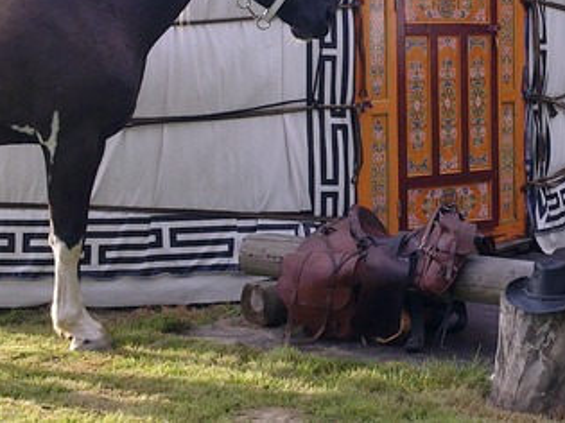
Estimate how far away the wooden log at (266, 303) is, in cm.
401.6
